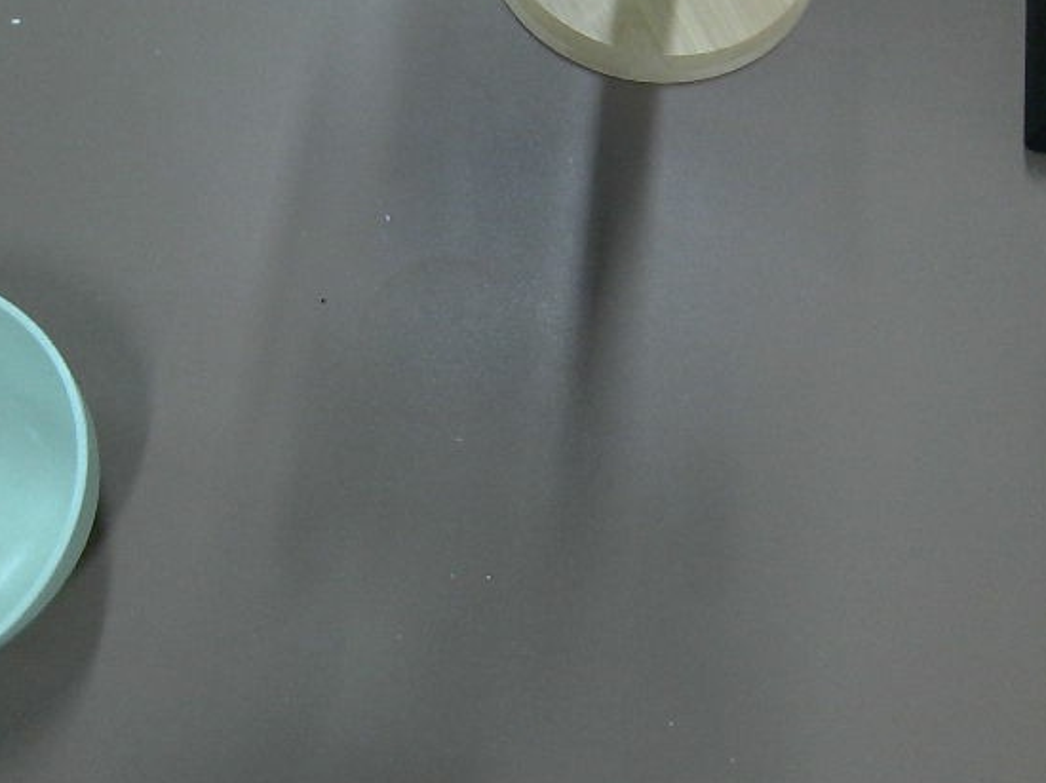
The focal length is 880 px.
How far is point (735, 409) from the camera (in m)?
0.34
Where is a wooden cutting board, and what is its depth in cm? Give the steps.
Position in the image: (643, 31)
Edges: (533, 33), (786, 33)
Apparent size = 786 - 533 = 253 px
Actual size ≈ 10.9 cm
Depth = focal length · actual size / apparent size = 880 · 10.9 / 253 = 37.9 cm
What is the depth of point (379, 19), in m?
0.38
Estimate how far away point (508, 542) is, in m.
0.33
